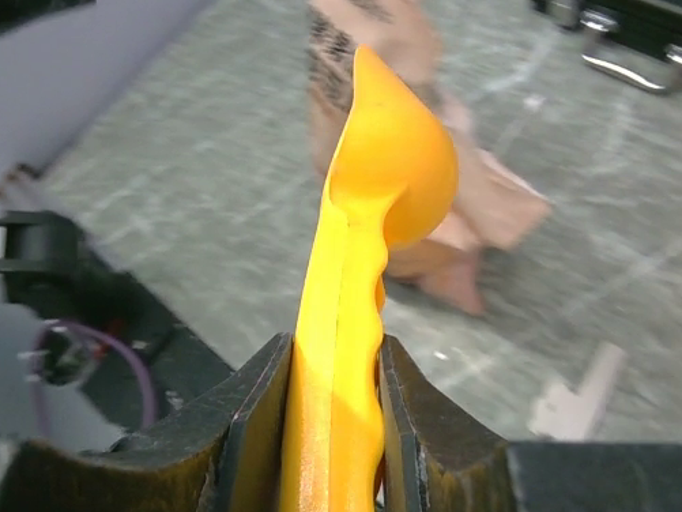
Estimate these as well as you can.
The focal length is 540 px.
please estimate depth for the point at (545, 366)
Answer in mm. Around 456 millimeters.
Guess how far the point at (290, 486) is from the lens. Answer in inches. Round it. Around 4 inches.
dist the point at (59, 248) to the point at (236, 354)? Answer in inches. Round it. Around 8 inches.
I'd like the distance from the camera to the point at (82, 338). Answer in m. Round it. Around 0.59 meters.
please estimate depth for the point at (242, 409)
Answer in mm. Around 91 millimeters.
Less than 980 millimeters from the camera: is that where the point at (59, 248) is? Yep.
